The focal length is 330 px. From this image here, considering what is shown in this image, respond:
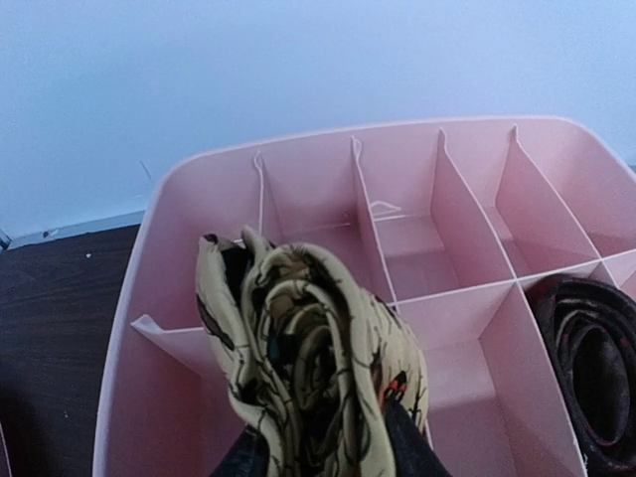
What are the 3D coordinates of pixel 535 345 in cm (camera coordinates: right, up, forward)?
(9.2, -4.3, 12.4)

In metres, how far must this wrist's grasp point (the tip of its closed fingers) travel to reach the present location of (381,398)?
0.026

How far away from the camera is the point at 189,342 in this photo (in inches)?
5.91

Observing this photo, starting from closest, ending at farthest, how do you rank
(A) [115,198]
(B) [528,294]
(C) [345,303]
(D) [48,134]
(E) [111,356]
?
1. (C) [345,303]
2. (E) [111,356]
3. (B) [528,294]
4. (D) [48,134]
5. (A) [115,198]

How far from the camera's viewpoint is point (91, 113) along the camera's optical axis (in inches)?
9.23

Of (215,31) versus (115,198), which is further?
(115,198)

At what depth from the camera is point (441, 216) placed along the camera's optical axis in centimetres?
23.1

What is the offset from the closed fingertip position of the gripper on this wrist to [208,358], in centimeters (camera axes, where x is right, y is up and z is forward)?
(-6.5, -0.7, 7.3)

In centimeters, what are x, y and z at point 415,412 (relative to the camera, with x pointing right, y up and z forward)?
(2.7, -5.0, 9.1)

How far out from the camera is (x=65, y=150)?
25.7cm

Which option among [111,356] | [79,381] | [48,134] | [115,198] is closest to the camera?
[111,356]

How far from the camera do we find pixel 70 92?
215 mm

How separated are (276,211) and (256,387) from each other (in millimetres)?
173

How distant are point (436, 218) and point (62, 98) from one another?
0.344 metres

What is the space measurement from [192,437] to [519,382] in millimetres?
179

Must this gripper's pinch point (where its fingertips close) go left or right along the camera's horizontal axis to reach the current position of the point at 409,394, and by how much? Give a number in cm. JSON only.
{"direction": "right", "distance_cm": 2.3}

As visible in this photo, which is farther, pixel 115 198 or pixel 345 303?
pixel 115 198

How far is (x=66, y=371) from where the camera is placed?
7.75 inches

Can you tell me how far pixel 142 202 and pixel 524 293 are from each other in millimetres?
346

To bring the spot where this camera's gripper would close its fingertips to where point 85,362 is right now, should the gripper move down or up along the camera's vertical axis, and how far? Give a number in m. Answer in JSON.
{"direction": "down", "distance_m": 0.036}

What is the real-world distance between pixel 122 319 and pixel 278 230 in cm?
13.3

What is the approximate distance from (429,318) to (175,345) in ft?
0.419

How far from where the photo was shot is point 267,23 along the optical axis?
0.202 metres

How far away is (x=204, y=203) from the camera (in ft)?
0.713

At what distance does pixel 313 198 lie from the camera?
235 mm

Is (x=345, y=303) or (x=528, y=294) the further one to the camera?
(x=528, y=294)

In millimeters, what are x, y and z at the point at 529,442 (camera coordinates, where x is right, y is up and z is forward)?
(99, -96, 125)
